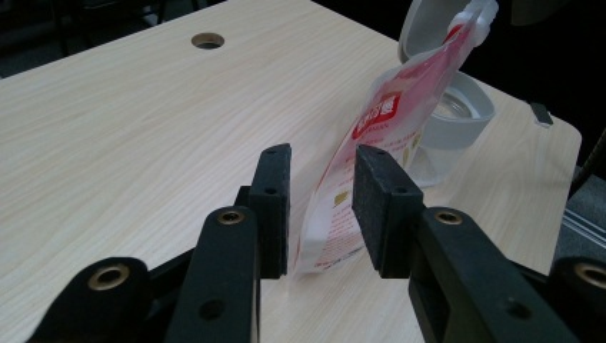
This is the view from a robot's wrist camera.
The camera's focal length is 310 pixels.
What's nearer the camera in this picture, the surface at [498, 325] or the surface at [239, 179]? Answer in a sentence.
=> The surface at [498, 325] sits closer.
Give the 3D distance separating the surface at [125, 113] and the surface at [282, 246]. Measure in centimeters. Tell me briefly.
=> ~34.7 cm
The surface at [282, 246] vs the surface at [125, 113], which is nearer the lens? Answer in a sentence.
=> The surface at [282, 246] is closer.
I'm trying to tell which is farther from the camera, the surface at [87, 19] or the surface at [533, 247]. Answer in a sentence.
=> The surface at [87, 19] is further away.
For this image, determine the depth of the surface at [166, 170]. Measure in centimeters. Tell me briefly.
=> Depth: 31.4 cm.
